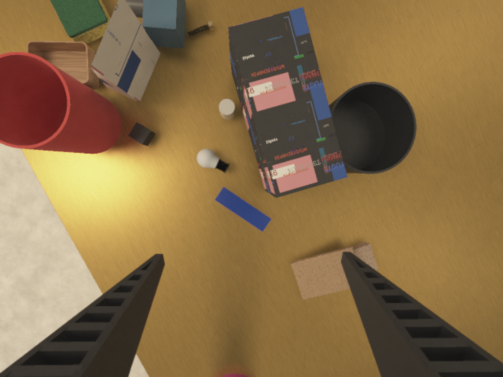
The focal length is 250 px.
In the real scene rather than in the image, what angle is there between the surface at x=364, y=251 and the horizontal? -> about 1 deg
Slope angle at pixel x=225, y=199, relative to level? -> about 0 deg
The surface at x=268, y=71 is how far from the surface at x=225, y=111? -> about 4.2 inches
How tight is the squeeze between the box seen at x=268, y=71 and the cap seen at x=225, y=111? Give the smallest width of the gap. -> about 0.4 inches
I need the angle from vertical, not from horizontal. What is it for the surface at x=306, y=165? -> about 90 deg
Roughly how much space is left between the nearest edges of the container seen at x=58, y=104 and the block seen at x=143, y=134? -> about 0.9 inches
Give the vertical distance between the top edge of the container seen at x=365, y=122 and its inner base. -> about 2.6 inches
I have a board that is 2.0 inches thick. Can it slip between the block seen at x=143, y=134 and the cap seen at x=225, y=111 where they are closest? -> yes
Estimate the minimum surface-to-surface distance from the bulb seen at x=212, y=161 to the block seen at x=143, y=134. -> about 3.0 inches
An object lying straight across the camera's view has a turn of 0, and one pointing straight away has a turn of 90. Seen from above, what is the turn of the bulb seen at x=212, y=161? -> about 26 deg
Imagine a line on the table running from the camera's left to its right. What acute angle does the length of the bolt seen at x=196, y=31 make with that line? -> about 23 deg
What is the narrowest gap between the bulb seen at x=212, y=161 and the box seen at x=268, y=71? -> about 1.7 inches
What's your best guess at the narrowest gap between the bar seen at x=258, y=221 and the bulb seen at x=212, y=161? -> about 0.9 inches
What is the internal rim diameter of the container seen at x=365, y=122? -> about 4.6 inches
